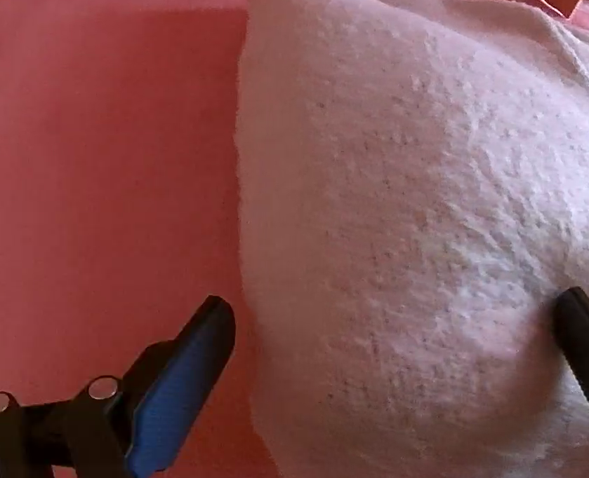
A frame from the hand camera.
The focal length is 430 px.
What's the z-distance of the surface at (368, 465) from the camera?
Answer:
That's 9.2 centimetres.
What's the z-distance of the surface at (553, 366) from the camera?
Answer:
That's 9.7 centimetres.
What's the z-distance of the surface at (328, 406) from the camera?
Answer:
That's 9.6 centimetres.
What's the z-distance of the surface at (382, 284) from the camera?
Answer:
That's 10.2 centimetres.
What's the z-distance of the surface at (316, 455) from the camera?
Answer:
That's 9.8 centimetres.
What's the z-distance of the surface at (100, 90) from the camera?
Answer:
That's 18.8 centimetres.
